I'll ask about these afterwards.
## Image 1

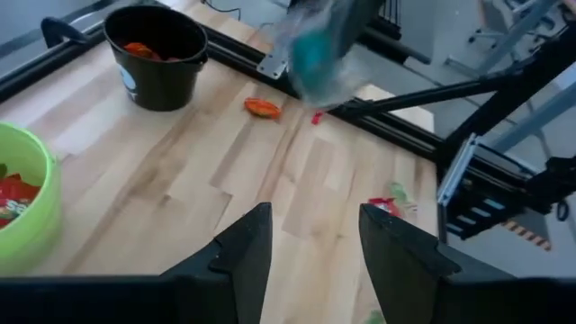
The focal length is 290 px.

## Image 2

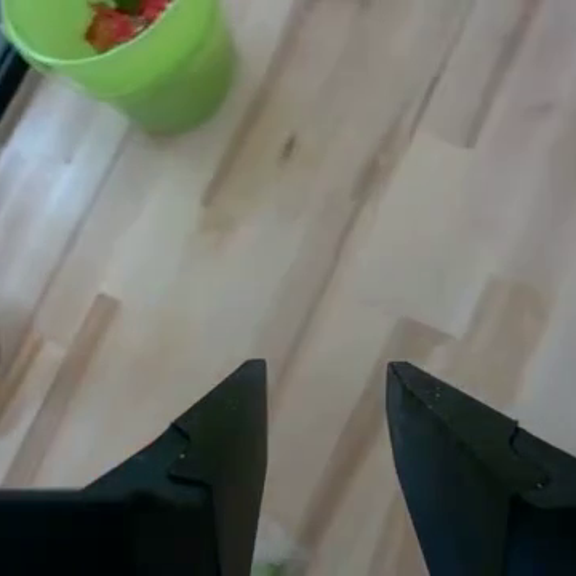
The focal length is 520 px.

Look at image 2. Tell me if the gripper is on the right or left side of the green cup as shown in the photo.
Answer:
Right.
